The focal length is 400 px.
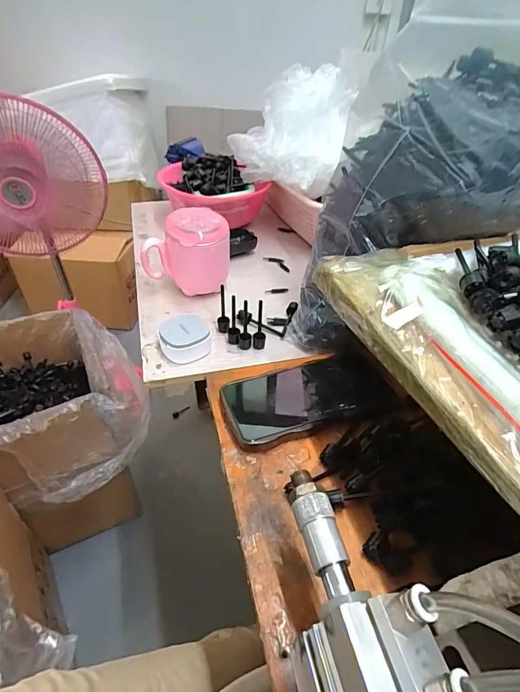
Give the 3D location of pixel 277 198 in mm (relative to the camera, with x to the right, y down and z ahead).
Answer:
(32, -270, 742)

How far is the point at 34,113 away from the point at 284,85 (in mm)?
511

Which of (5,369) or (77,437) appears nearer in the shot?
(77,437)

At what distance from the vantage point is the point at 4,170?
0.79 m

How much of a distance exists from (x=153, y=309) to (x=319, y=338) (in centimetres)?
21.8

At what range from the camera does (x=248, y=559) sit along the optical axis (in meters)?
0.29

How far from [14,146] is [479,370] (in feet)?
3.12

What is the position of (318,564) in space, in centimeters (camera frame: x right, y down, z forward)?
(3.3, 12.2, 22.5)

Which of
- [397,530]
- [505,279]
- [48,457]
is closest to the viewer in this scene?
[505,279]

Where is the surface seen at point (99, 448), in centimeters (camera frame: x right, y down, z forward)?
(-32.6, 20.8, 82.2)

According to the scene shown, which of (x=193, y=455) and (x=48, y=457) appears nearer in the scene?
(x=48, y=457)

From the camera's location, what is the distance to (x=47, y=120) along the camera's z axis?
78.2cm

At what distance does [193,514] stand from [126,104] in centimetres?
141.9

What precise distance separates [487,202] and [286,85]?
36.6 centimetres

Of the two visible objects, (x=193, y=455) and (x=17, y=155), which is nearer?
(x=17, y=155)

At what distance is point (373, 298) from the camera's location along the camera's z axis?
286 mm

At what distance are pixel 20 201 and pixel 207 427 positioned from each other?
31.25 inches

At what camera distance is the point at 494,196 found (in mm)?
341

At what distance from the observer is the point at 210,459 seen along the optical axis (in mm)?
1257

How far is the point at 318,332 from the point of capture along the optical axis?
45.6 cm

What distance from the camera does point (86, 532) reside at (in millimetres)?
959

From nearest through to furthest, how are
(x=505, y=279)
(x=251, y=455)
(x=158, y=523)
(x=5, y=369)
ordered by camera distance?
1. (x=505, y=279)
2. (x=251, y=455)
3. (x=5, y=369)
4. (x=158, y=523)

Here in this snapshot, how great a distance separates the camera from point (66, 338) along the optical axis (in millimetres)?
990
